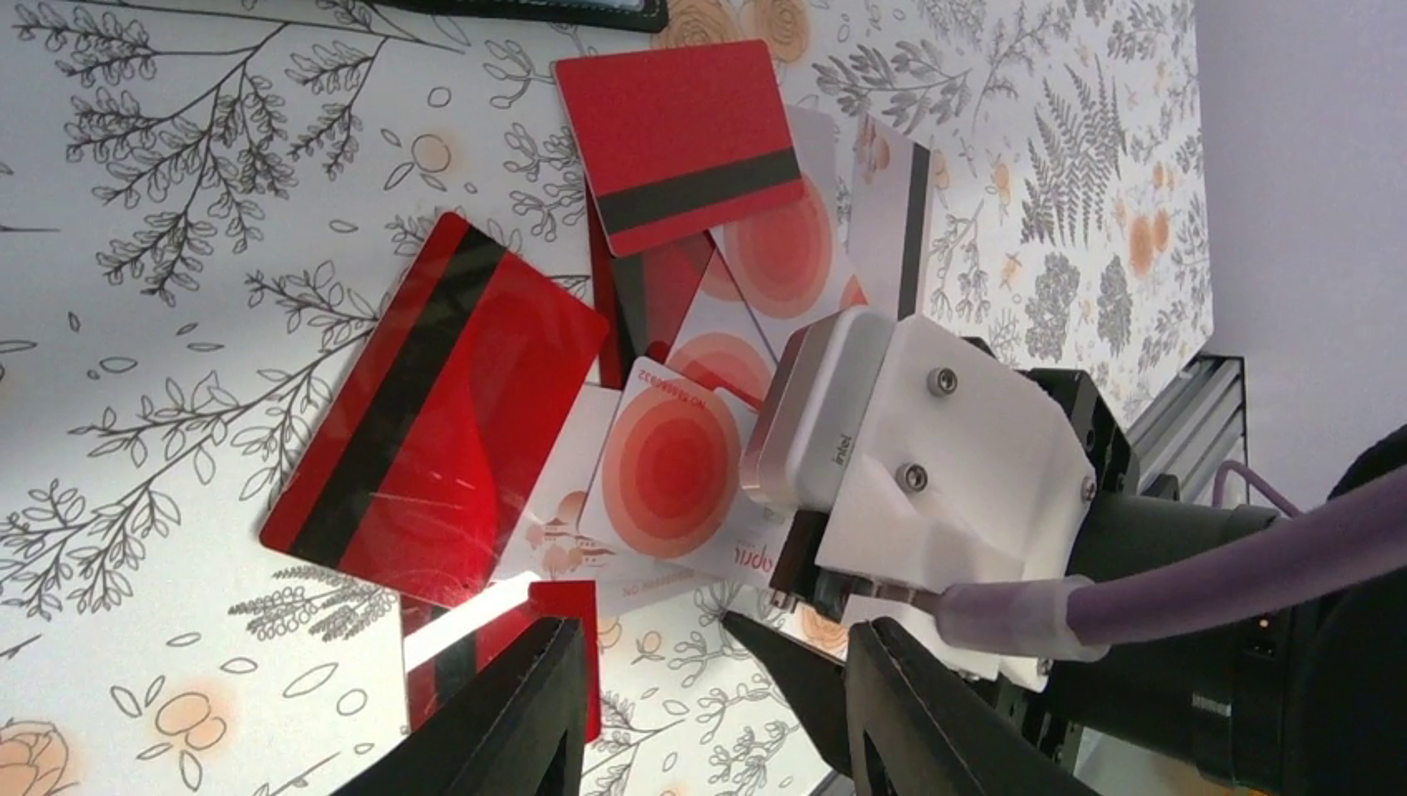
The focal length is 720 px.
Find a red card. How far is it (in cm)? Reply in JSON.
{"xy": [676, 116], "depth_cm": 21.5}
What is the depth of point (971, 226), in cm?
33.3
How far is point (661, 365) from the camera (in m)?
0.217
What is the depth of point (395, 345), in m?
0.166
